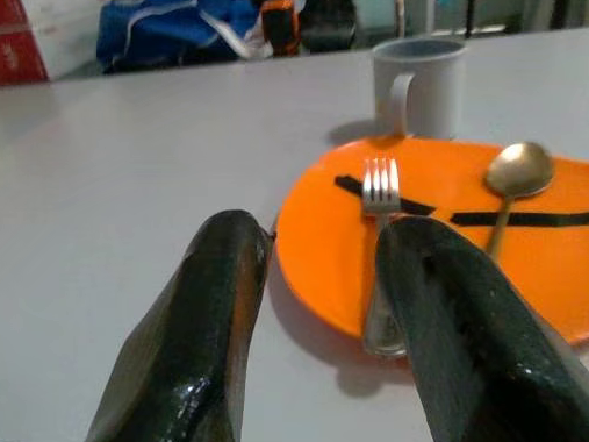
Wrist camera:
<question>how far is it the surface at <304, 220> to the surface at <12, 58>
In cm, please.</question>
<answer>83.4cm.</answer>
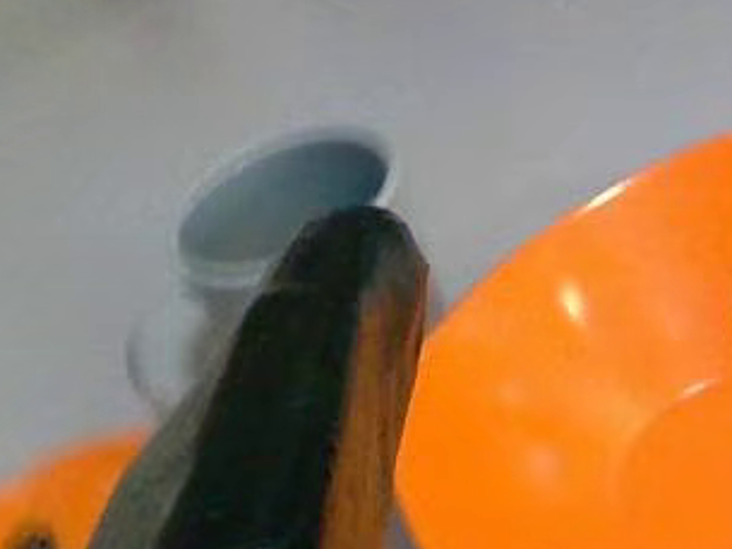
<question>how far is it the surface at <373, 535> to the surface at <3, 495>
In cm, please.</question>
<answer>32.5cm.</answer>
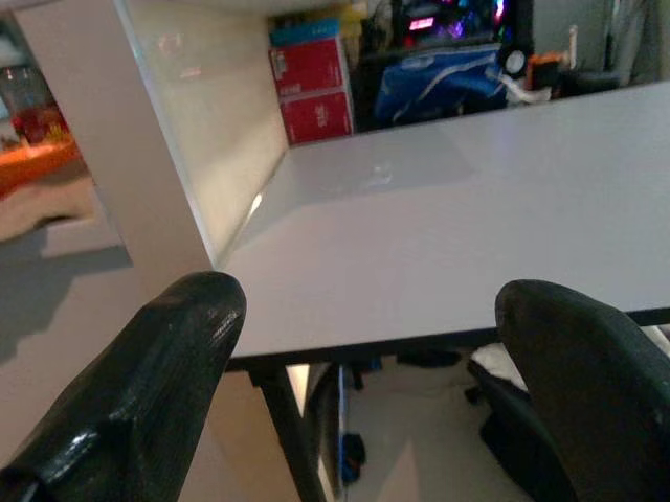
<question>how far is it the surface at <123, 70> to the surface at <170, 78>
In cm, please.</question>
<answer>6.6cm.</answer>
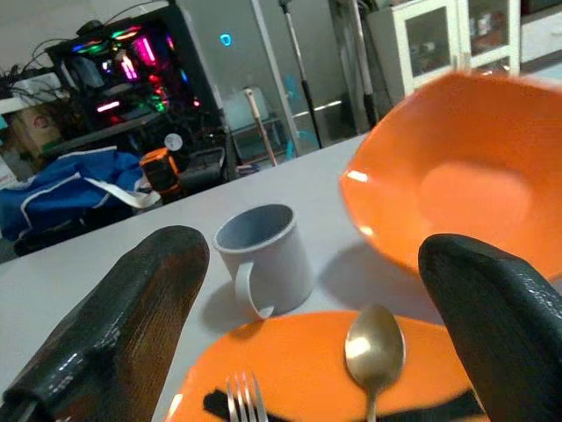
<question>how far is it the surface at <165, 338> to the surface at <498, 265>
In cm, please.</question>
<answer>7.0cm.</answer>
